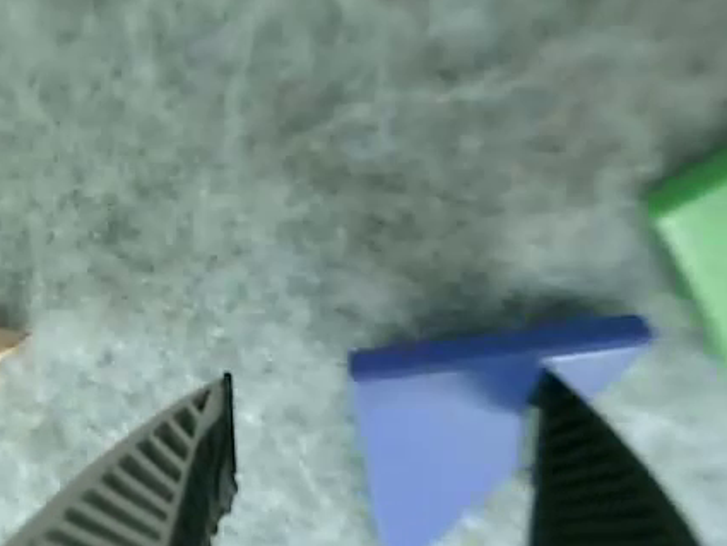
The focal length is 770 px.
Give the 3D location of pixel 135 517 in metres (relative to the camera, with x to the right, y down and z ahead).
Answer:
(-0.028, 0.030, 0.092)

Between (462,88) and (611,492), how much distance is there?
0.064 meters

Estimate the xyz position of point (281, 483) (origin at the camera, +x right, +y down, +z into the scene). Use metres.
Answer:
(-0.016, 0.042, 0.151)

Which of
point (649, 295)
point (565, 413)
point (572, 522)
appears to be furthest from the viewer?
point (649, 295)

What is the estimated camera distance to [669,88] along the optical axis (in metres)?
0.124

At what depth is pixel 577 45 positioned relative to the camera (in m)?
0.121

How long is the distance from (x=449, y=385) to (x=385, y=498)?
0.028 metres

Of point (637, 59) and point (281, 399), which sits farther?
point (281, 399)

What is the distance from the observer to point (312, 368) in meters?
0.142

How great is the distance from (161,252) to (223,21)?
0.040 meters

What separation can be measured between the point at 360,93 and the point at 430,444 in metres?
0.060

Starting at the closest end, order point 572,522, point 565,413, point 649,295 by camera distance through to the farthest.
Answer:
point 572,522
point 565,413
point 649,295

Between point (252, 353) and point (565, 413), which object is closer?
point (565, 413)

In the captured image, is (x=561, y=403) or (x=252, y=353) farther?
(x=252, y=353)

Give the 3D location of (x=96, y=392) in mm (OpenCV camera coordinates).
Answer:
(-51, 23, 145)

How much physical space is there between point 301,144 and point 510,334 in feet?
0.152

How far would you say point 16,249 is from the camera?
135 millimetres

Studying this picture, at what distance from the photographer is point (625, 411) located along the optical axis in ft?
0.471

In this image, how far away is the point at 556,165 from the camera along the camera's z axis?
0.421ft

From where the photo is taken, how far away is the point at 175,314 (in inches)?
5.45

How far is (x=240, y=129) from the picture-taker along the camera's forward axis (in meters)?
0.127

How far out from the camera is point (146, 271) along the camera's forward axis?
136mm
